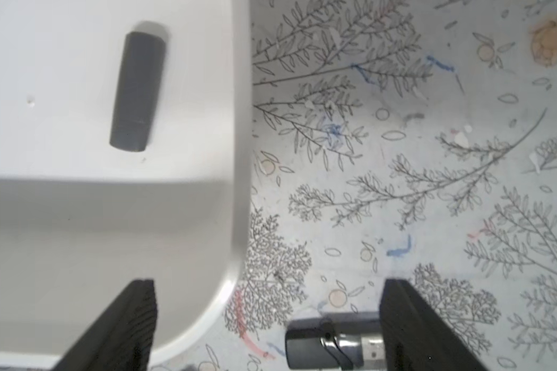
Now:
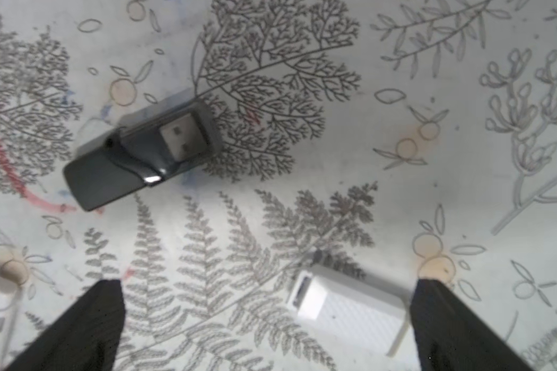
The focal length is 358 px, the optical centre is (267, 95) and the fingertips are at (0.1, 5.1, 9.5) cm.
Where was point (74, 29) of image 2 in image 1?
[322, 250]
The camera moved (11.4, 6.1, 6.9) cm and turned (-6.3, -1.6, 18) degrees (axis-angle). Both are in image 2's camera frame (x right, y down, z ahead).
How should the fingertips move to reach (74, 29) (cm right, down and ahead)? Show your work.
In image 1: (322, 250)
Lens distortion: small
With the camera's turn undone = (322, 250) rotated by (6.3, 1.6, -18) degrees = (368, 182)
Disparity in x = 368 - 74 = 294 px
Pixels from centre = 368 - 267 = 101 px
Depth = (focal length * move right - pixels from centre * move ahead) / disparity = (358 * 11.4 - 101 * 6.9) / 294 = (4081.2 - 696.9) / 294 = 3384.3 / 294 = 11.5 cm
Right of the camera = (x - centre x) * depth / focal length = (74 - 267) * 11.5 / 358 = -6.2 cm
Down from the camera = (y - centre y) * depth / focal length = (29 - 95) * 11.5 / 358 = -2.1 cm
Offset = (right, down, depth) - fingertips = (-6.2, -2.1, 11.5) - (0.1, 5.1, 9.5) = (-6.3, -7.2, 2.0) cm
Would the fingertips close on that exact spot? no
